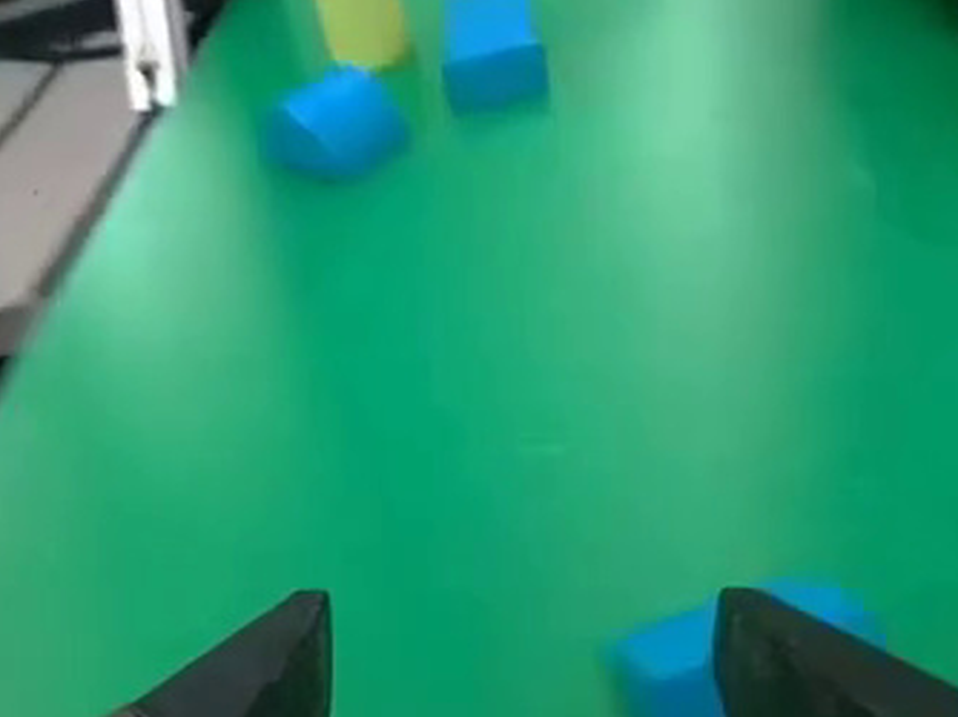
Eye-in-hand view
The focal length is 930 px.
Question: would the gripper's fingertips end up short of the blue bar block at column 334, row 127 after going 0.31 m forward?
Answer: nope

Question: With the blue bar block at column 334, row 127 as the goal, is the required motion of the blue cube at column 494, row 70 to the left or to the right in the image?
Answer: left

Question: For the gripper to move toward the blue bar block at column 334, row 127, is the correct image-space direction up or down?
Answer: up

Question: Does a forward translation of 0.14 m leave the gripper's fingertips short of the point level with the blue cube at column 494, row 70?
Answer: yep

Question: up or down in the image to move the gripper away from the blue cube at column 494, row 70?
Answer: down

